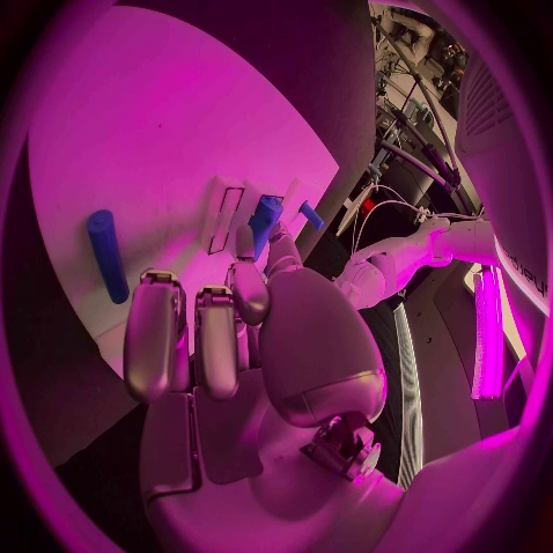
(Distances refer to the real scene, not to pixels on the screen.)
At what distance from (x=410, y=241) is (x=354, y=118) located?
268 mm

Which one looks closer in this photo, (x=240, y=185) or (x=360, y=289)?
(x=240, y=185)

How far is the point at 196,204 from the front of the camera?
9.9cm

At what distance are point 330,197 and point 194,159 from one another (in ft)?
1.252

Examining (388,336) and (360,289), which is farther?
(388,336)

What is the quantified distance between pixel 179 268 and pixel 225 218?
0.057 metres

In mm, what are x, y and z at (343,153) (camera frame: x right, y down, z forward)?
(131, -191, 252)

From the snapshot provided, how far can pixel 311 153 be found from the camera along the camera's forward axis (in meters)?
0.171

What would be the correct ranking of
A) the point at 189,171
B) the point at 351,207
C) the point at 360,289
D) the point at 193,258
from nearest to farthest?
the point at 189,171 → the point at 193,258 → the point at 360,289 → the point at 351,207

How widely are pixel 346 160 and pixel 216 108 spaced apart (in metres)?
0.326

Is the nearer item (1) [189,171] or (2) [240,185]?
(1) [189,171]

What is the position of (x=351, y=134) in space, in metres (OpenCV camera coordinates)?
(0.138, -0.208, 0.222)

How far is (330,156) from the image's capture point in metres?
0.218

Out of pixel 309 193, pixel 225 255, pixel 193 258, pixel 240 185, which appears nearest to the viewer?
pixel 240 185

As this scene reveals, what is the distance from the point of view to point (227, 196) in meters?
0.103

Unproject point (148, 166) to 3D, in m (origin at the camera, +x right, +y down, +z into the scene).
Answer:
(-0.066, -0.046, 0.056)

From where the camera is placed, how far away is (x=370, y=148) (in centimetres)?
38.6

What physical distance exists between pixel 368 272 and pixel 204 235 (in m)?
0.302

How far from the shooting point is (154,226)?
8.0 cm

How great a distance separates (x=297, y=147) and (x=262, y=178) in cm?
5.2

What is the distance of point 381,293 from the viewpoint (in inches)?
11.32

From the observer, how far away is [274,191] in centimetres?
14.5

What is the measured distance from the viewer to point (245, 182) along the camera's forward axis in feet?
0.405
